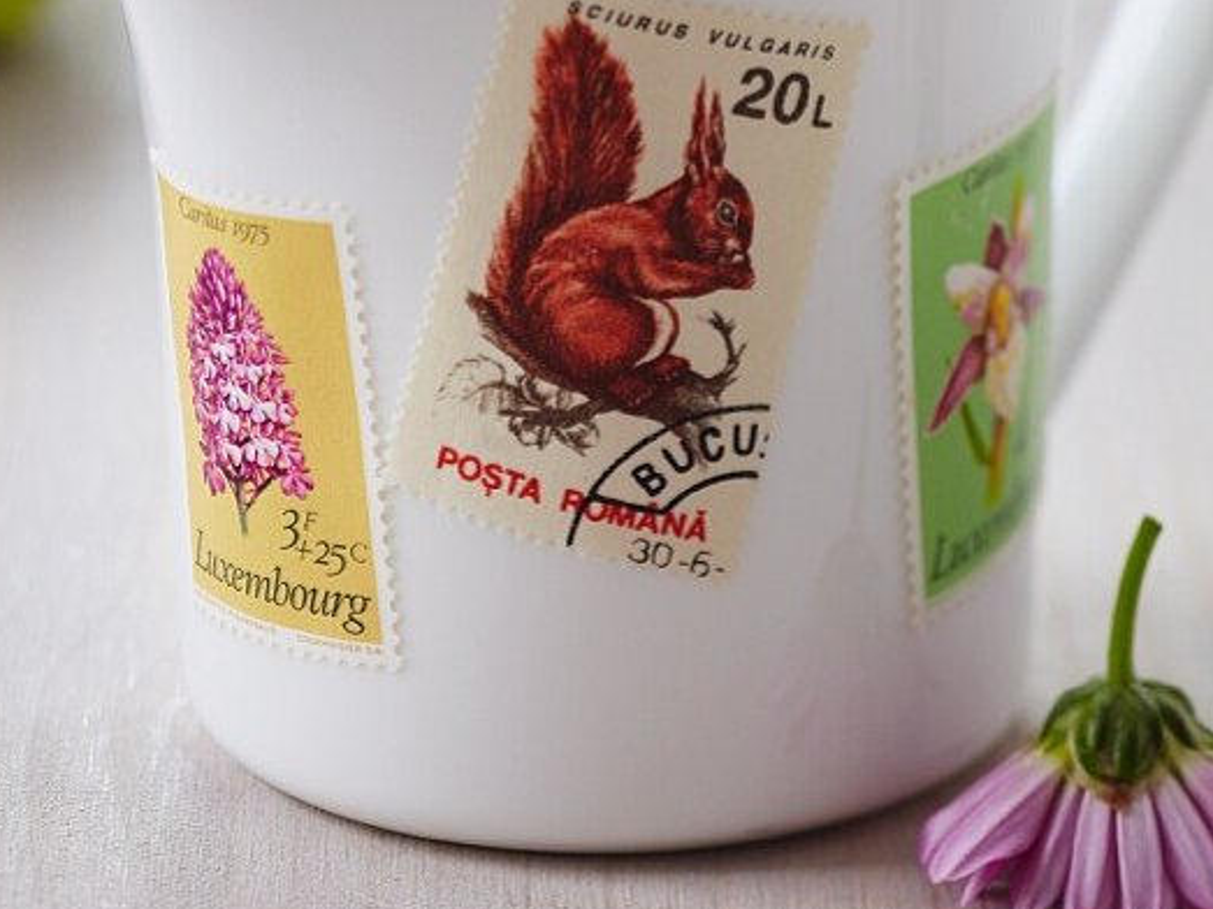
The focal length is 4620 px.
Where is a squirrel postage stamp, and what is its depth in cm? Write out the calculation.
Location: (627, 270)
Endpoints: (555, 543), (694, 3)
Size in pixels = sqrt((694 - 555)^2 + (543 - 3)^2) = 558 px
True size ≈ 4.7 cm
Distance from the camera = focal length * true size / size in pixels = 4620 * 4.7 / 558 = 38.9 cm
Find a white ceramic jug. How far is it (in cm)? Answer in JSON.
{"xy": [768, 256], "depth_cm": 38.8}
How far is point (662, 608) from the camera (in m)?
0.393
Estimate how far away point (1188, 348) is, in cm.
53.0
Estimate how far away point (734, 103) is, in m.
0.385
